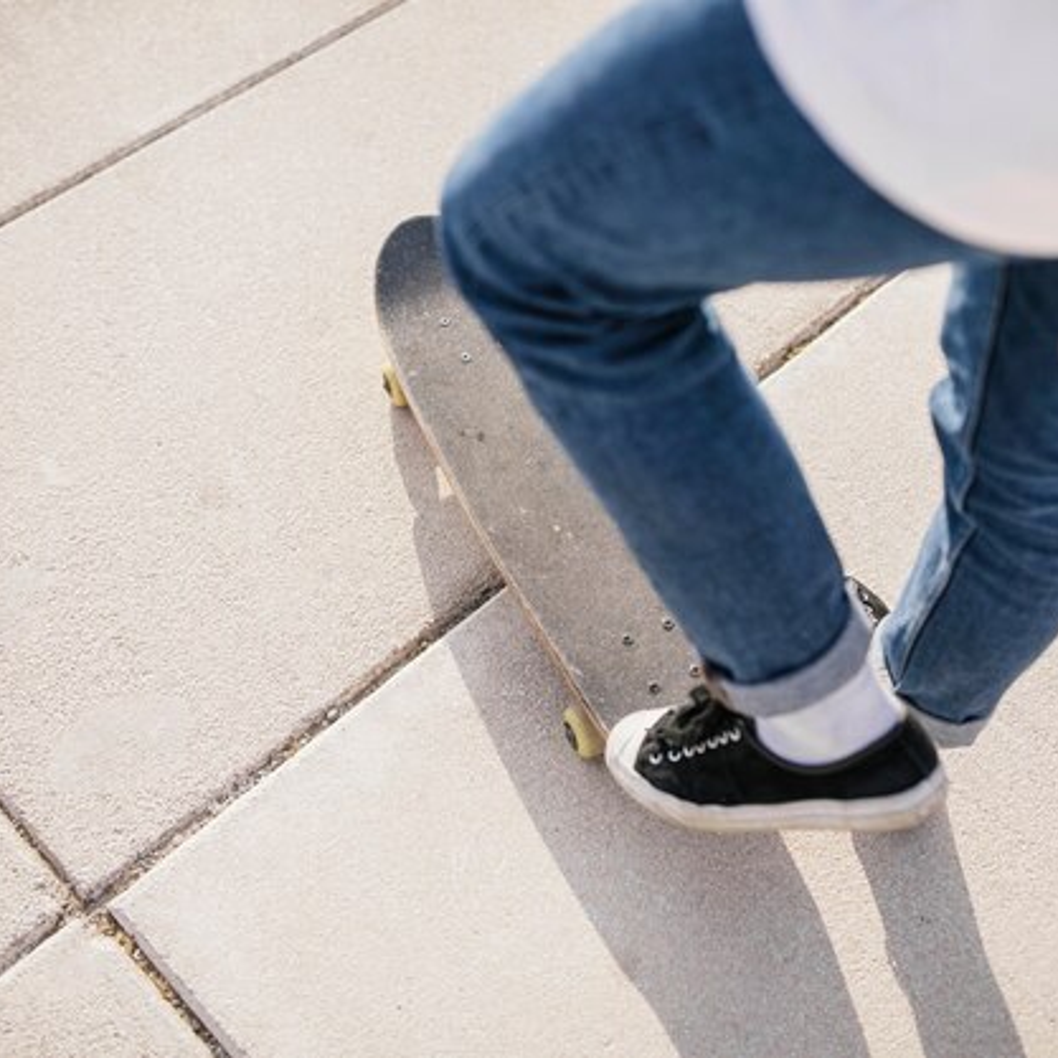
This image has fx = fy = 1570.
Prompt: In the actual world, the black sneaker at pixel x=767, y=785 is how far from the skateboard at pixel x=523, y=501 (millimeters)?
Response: 458 mm.

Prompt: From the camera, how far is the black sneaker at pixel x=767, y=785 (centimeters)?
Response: 120.6 cm.

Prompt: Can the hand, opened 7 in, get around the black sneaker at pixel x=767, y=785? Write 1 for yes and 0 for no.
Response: 1

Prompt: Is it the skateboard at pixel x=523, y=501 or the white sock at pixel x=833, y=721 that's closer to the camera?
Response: The white sock.

